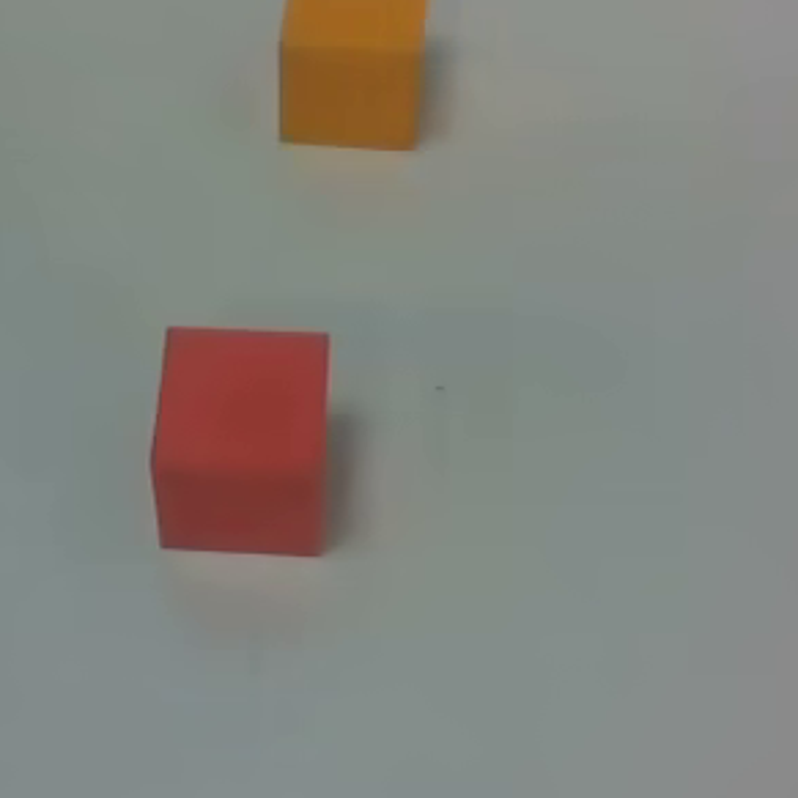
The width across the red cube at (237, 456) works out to 0.039 m.
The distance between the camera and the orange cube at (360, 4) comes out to 0.477 m.
